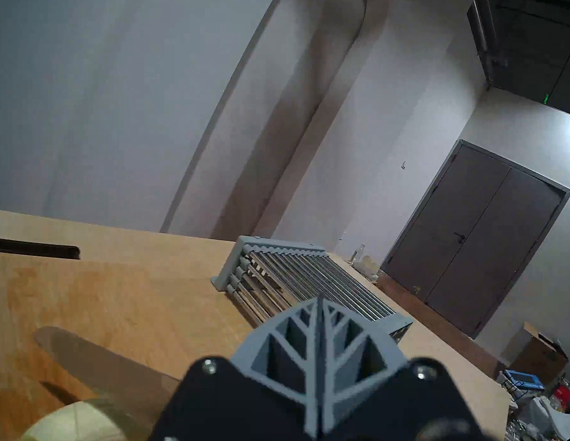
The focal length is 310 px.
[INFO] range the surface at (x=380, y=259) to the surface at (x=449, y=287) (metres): 1.01
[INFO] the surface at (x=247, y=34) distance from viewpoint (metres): 1.38
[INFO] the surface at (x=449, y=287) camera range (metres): 3.76
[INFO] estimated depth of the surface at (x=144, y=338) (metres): 0.30
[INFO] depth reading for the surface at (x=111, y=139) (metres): 1.28
